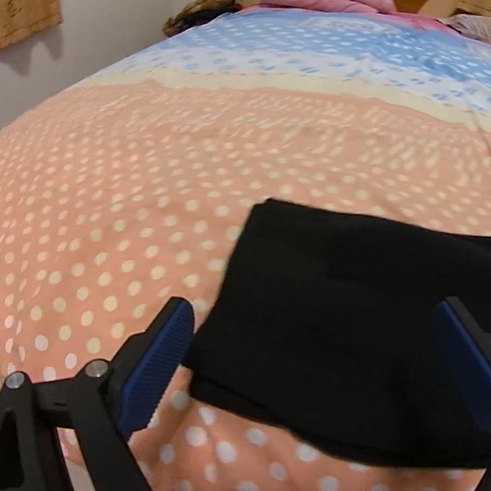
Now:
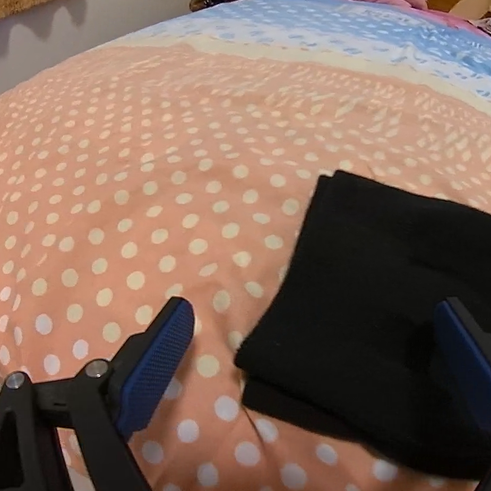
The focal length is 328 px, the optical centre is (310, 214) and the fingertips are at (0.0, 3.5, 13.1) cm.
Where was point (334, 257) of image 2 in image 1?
[255, 277]
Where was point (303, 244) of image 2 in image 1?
[232, 267]
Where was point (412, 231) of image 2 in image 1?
[325, 249]
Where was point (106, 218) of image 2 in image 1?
[85, 254]
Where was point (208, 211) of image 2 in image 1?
[166, 242]
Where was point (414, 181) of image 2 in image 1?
[350, 198]
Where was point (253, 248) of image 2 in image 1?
[200, 271]
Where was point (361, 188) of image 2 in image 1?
[286, 213]
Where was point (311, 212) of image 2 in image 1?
[239, 240]
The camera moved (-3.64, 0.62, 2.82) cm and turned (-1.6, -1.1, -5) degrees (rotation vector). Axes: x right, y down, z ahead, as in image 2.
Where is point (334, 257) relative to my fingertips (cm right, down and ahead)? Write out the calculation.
Same point in image 1: (255, 277)
Lens distortion: small
Without the rotation = (255, 277) rotated by (1.6, 1.1, 5) degrees = (257, 263)
Parallax in x = 257 - 334 = -77 px
Pixels from centre = 257 - 310 = -53 px
Depth = (focal length · move right - pixels from centre · move ahead) / parallax = (328 · (-3.64) - (-53) · 2.82) / (-77) = (-1193.92 - (-149.46)) / (-77) = -1044.46 / (-77) = 13.6 cm
Right of the camera = (x - centre x) · depth / focal length = (334 - 310) · 13.6 / 328 = 1.0 cm
Down from the camera = (y - centre y) · depth / focal length = (257 - 214) · 13.6 / 328 = 1.8 cm
From the fingertips = (right, down, depth) - fingertips = (1.0, 1.8, 13.6) - (0.0, 3.5, 13.1) = (1.0, -1.7, 0.5) cm
Is that point where the fingertips would close? maybe
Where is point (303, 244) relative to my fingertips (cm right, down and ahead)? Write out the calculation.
Same point in image 1: (232, 267)
Lens distortion: small
Without the rotation = (232, 267) rotated by (1.6, 1.1, 5) degrees = (235, 251)
Parallax in x = 235 - 303 = -68 px
Pixels from centre = 235 - 310 = -75 px
Depth = (focal length · move right - pixels from centre · move ahead) / parallax = (328 · (-3.64) - (-75) · 2.82) / (-68) = (-1193.92 - (-211.5)) / (-68) = -982.42 / (-68) = 14.4 cm
Right of the camera = (x - centre x) · depth / focal length = (303 - 310) · 14.4 / 328 = -0.3 cm
Down from the camera = (y - centre y) · depth / focal length = (244 - 214) · 14.4 / 328 = 1.3 cm
From the fingertips = (right, down, depth) - fingertips = (-0.3, 1.3, 14.4) - (0.0, 3.5, 13.1) = (-0.3, -2.2, 1.3) cm
Is that point where the fingertips would close? no
